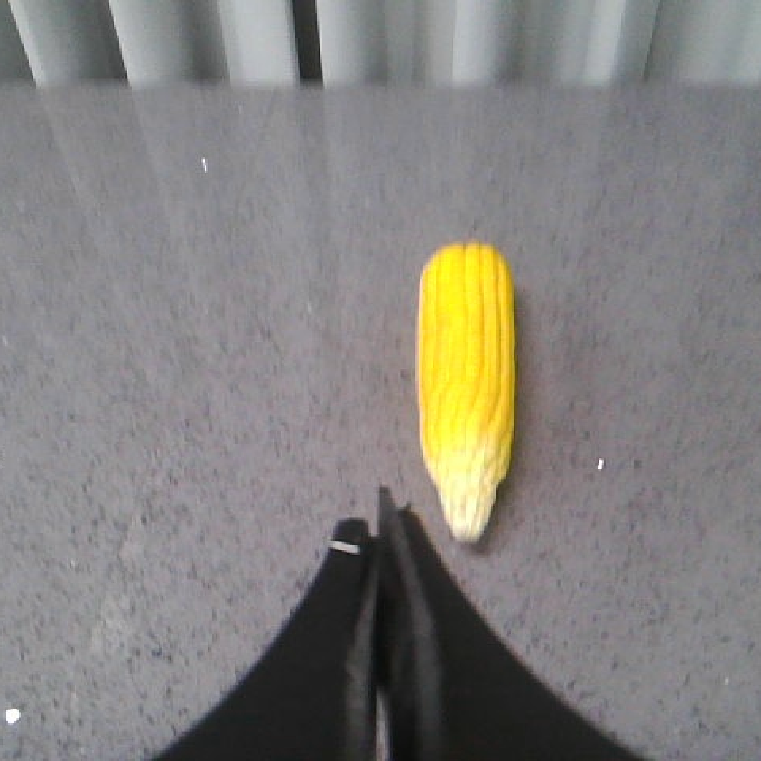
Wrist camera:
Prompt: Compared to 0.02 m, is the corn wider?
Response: yes

